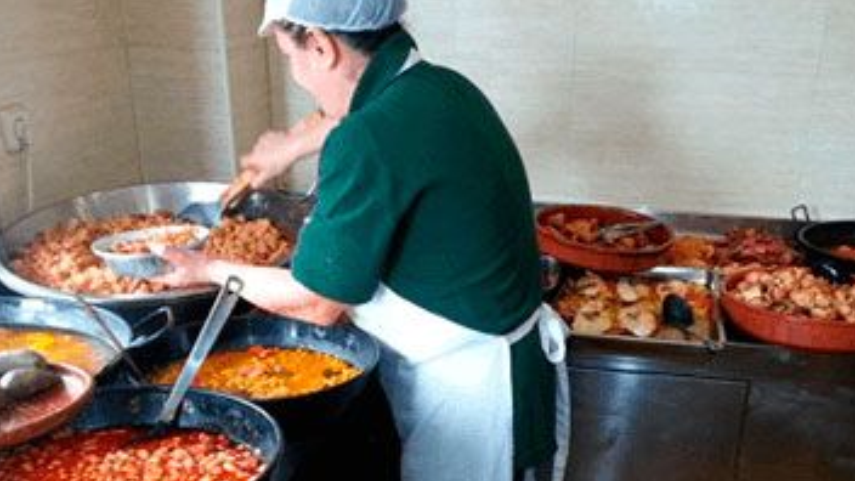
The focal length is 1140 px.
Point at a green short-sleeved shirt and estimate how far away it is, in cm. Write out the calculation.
Location: (431, 217)
Edge pixels: (363, 76), (547, 455)
Size in pixels = sqrt((547 - 363)^2 + (455 - 76)^2) = 421 px
Physical size: about 73.1 cm
Distance = focal length * physical size / size in pixels = 1140 * 73.1 / 421 = 197.9 cm
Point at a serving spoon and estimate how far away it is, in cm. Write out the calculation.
Location: (195, 358)
Edge pixels: (144, 440), (239, 278)
Size in pixels = sqrt((239 - 144)^2 + (440 - 278)^2) = 188 px
Physical size: about 32.6 cm
Distance = focal length * physical size / size in pixels = 1140 * 32.6 / 188 = 197.7 cm
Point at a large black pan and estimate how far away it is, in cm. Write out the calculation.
Location: (280, 336)
Edge pixels: (134, 348), (365, 380)
Size in pixels = sqrt((365 - 134)^2 + (380 - 348)^2) = 233 px
Physical size: about 43.5 cm
Distance = focal length * physical size / size in pixels = 1140 * 43.5 / 233 = 212.8 cm
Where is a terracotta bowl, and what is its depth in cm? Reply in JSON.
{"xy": [817, 326], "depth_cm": 250.1}
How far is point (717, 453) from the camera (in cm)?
259.0
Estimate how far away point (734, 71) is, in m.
3.109
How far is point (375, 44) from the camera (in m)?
1.994
